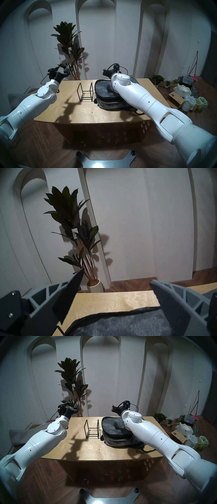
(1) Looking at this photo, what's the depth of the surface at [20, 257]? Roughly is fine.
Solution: The surface at [20, 257] lies at roughly 1.9 metres from the camera.
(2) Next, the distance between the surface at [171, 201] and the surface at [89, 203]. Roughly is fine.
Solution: Measured point to point, the surface at [171, 201] and the surface at [89, 203] are 1.1 metres apart.
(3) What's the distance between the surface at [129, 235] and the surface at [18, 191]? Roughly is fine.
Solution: As the crow flies, the surface at [129, 235] to the surface at [18, 191] is 2.1 metres.
